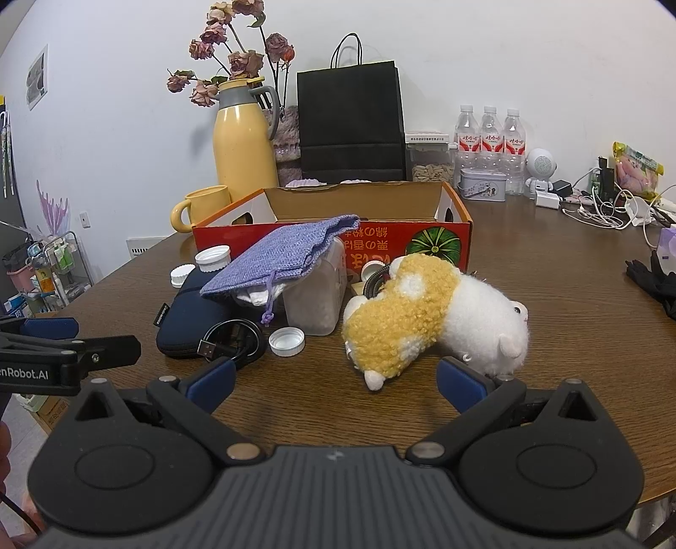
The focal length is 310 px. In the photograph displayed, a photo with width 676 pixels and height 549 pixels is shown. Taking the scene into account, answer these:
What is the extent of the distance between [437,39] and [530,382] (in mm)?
815

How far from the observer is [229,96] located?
1.900 ft

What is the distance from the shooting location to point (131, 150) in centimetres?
100.9

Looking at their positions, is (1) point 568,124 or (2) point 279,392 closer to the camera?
(2) point 279,392

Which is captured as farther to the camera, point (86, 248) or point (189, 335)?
point (86, 248)

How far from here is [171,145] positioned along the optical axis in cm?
95.5

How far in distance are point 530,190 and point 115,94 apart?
1.54 m

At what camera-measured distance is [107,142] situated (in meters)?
1.02

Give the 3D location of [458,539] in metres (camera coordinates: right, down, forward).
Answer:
(0.018, 0.038, 0.032)

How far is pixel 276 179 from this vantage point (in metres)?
0.70

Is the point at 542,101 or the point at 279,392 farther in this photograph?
the point at 542,101

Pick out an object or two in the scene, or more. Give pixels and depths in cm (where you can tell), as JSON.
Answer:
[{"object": "clear plastic jar", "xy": [315, 296]}, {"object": "yellow-white plush toy", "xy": [431, 317], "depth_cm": 20.8}, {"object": "navy zip case", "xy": [190, 321], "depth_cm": 26.1}, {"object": "coiled black USB cable", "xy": [233, 342]}, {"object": "open red cardboard box", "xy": [380, 241], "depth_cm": 32.6}, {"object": "purple cloth pouch", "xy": [279, 262], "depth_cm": 21.9}]

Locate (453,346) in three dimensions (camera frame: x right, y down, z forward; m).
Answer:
(0.082, 0.045, 0.208)

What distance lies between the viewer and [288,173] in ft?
2.57

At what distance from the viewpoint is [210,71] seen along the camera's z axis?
31.27 inches

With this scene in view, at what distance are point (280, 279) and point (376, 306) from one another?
0.07m

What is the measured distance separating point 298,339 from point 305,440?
3.70 inches

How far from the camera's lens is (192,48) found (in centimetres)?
58.0
